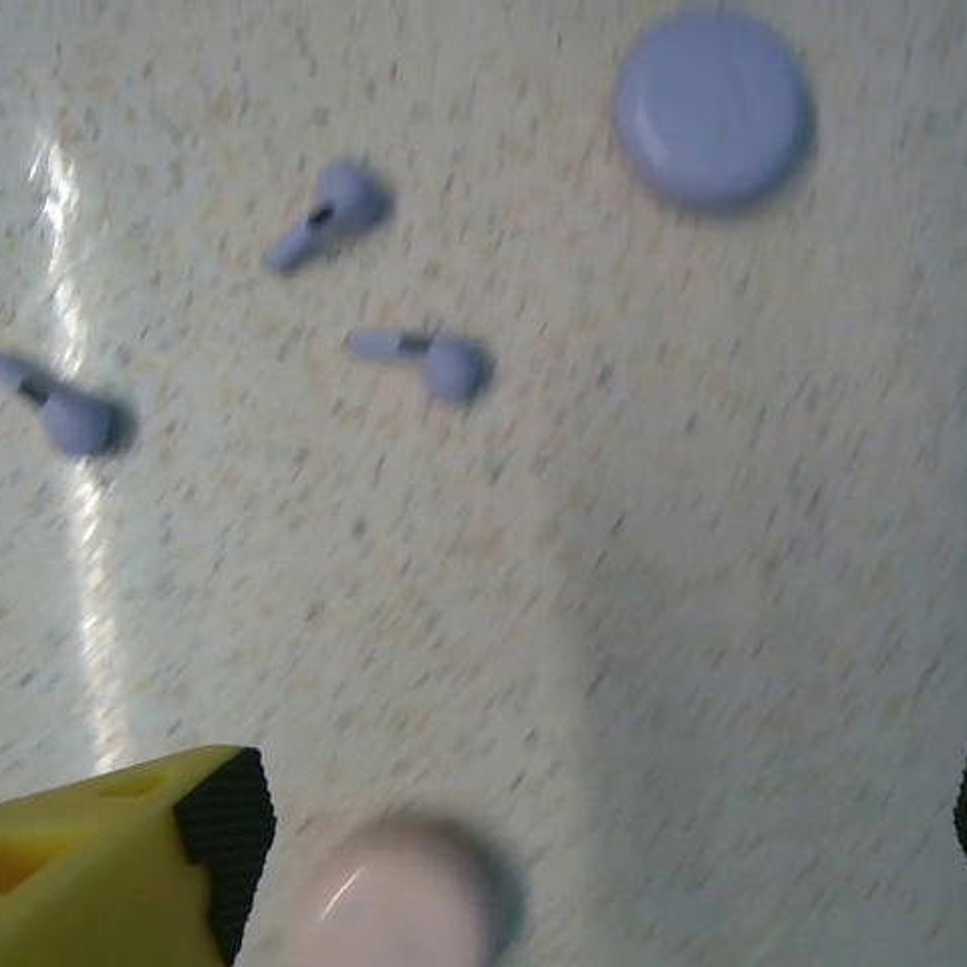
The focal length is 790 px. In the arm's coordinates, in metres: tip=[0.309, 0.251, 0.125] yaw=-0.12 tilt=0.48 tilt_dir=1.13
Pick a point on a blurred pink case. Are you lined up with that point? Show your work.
Blurred pink case: pixel (387, 907)
Spot straight below the gripper: (538, 621)
Offset right in the image ≈ -0.038 m
Offset up in the image ≈ -0.063 m
Image right, in the arm's axes = (cos(yaw), sin(yaw)) = (cos(-0.12), sin(-0.12)) = (0.993, -0.120)
Image up, in the arm's axes = (-sin(yaw), cos(yaw)) = (0.120, 0.993)
Move = offset right × image right + offset up × image up = -0.038 × (0.993, -0.120) + (-0.063) × (0.120, 0.993) = (-0.045, -0.058) m
Target = tip + move = (0.309, 0.251) + (-0.045, -0.058) = (0.264, 0.193) m
Distance to move = √((-0.045)² + (-0.058)²) = 0.073 m
Lined up (within 0.02 m)? 0.073 ≥ 0.02, so no
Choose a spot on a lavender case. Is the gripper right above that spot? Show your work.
Lavender case: pixel (714, 111)
Spot straight below the gripper: (538, 621)
Offset right in the image ≈ 0.042 m
Offset up in the image ≈ 0.127 m
Image right, in the arm's axes = (cos(yaw), sin(yaw)) = (cos(-0.12), sin(-0.12)) = (0.993, -0.120)
Image up, in the arm's axes = (-sin(yaw), cos(yaw)) = (0.120, 0.993)
Move = offset right × image right + offset up × image up = 0.042 × (0.993, -0.120) + 0.127 × (0.120, 0.993) = (0.057, 0.121) m
Target = tip + move = (0.309, 0.251) + (0.057, 0.121) = (0.366, 0.372) m
Distance to move = √(0.057² + 0.121²) = 0.134 m
Lined up (within 0.02 m)? 0.134 ≥ 0.02, so no
